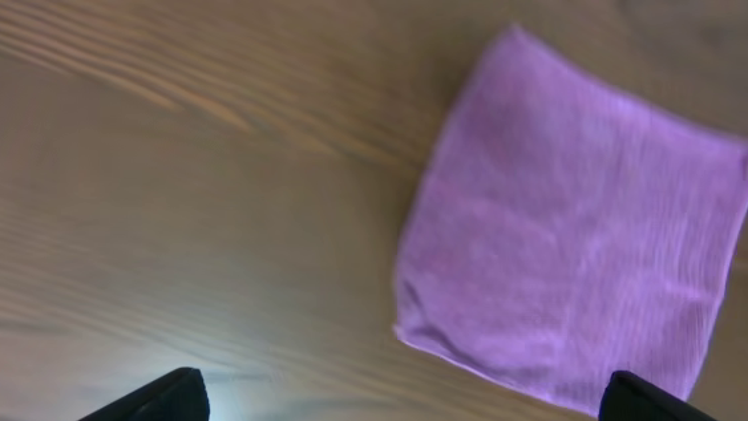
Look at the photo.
The left/right displacement of the cloth seen at (573, 230) relative to the tool tip is 15.5 centimetres right.
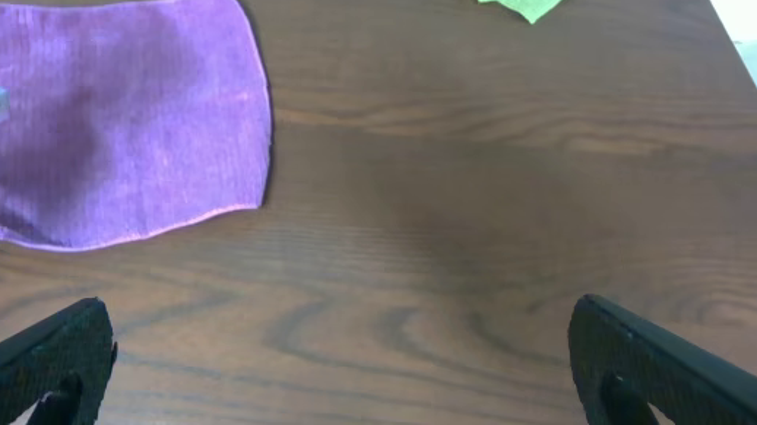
The left/right displacement of the cloth seen at (124, 154) relative to the tool tip is 20.5 centimetres left.
